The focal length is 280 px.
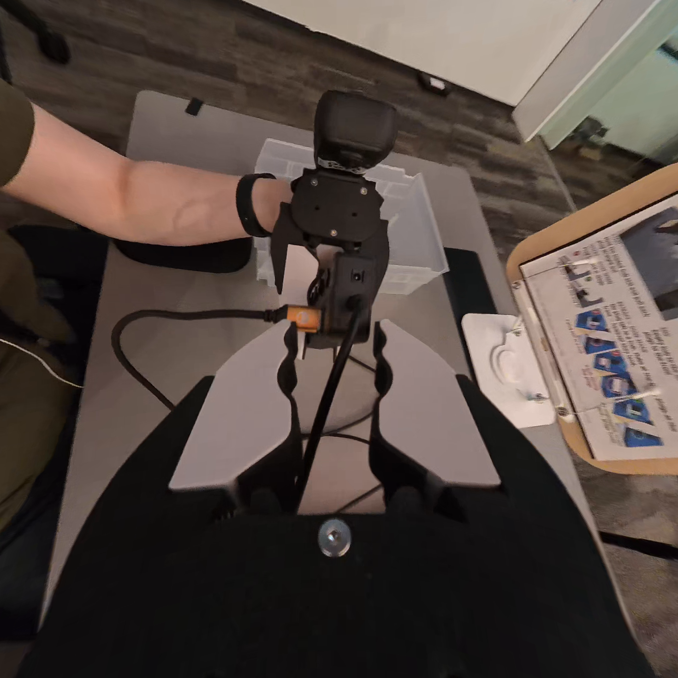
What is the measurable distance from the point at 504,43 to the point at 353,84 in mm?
1374

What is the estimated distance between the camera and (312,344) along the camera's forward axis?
0.739 feet

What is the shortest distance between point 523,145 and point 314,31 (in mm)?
2037

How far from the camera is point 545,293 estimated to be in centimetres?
41.7

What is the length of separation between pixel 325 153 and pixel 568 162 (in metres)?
3.90

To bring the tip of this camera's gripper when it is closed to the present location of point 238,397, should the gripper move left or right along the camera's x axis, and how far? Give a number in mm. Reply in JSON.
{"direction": "left", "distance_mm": 29}

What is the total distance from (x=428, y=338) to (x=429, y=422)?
47.0 cm

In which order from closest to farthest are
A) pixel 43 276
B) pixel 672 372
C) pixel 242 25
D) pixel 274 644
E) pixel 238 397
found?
pixel 274 644 < pixel 238 397 < pixel 672 372 < pixel 43 276 < pixel 242 25

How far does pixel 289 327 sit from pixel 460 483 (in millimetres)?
82

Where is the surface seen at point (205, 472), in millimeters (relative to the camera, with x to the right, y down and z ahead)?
(-30, 30, 65)

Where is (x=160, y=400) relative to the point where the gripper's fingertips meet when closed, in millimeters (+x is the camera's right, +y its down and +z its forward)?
(-221, 84, 209)

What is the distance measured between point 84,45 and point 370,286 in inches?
90.49

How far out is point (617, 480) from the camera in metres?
1.50

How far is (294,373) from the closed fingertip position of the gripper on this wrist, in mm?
45

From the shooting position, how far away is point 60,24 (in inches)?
55.46

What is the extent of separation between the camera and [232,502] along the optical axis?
0.06 meters

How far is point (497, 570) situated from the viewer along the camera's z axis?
0.152 feet

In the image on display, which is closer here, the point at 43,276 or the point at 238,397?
the point at 238,397

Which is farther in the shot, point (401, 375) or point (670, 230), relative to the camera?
point (670, 230)

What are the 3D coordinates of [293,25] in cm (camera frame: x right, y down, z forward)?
(-33.5, -229.4, 208.4)

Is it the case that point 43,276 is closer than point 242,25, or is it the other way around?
point 43,276

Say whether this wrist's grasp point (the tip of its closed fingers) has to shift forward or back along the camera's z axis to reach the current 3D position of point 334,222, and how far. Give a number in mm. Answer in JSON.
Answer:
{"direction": "forward", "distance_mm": 82}

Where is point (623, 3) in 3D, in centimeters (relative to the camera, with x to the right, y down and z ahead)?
(202.5, -239.3, 202.6)

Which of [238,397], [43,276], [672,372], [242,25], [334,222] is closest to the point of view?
[238,397]

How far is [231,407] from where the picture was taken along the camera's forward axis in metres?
0.08

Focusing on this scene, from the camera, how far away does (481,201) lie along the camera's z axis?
81.47 inches

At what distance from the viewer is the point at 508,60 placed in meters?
2.41
